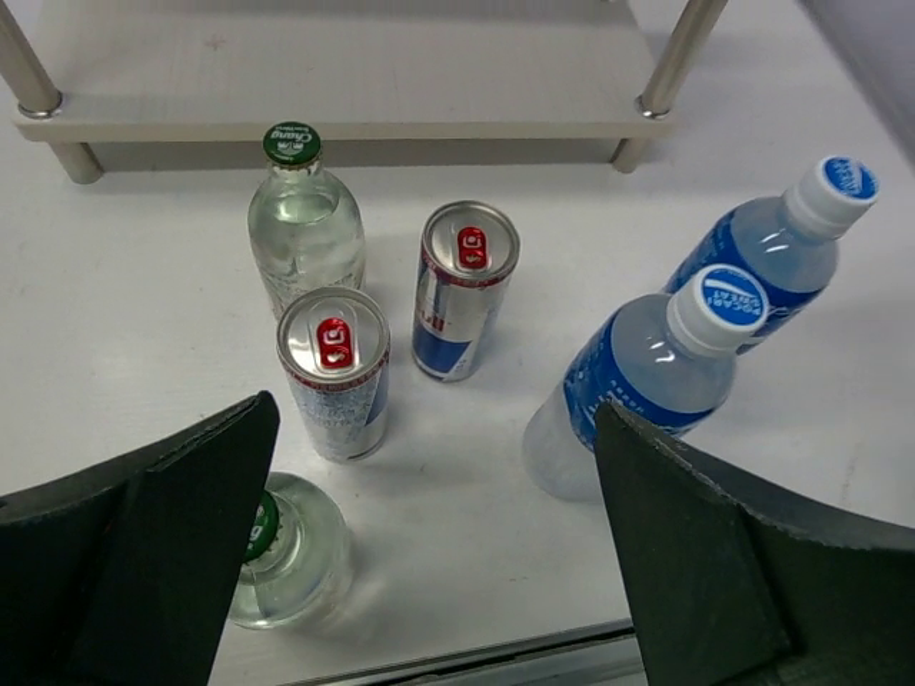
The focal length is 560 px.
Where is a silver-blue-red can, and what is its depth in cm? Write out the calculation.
Pixel: (465, 293)
Endpoints: (417, 275), (499, 305)
Apparent size = √((499 − 417)² + (305 − 275)²) = 87 px
Physical size ≈ 4.8 cm
Distance = focal length × physical size ÷ apparent size = 560 × 4.8 ÷ 87 = 30.9 cm
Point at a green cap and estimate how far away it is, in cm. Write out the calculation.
Pixel: (292, 142)
Endpoints: (263, 144), (320, 144)
Apparent size = 320 − 263 = 57 px
Physical size ≈ 2.6 cm
Distance = focal length × physical size ÷ apparent size = 560 × 2.6 ÷ 57 = 25.5 cm
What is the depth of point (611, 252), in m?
0.47
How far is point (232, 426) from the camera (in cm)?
12.2
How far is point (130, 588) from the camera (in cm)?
8.4
